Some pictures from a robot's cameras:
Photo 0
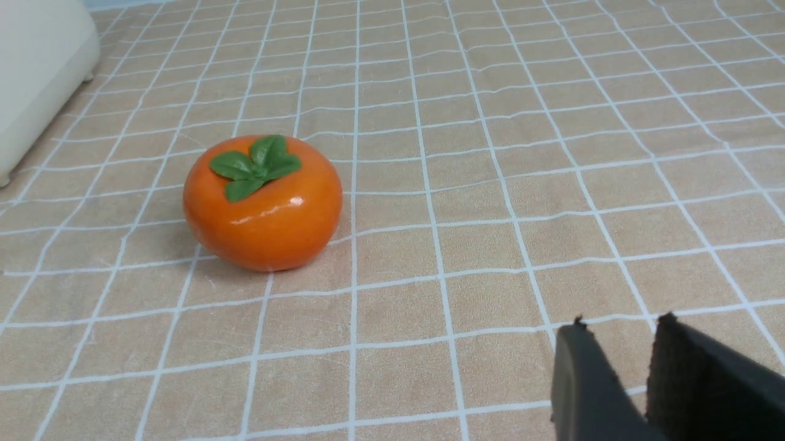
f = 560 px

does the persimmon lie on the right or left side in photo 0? left
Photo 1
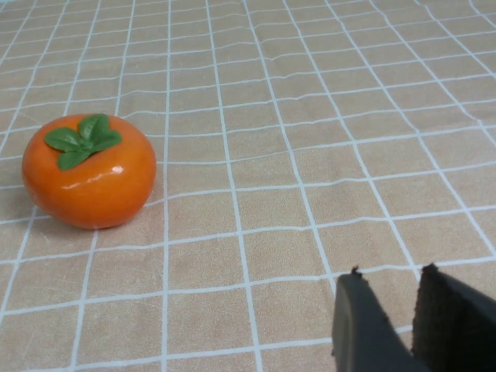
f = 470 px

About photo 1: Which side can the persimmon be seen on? left
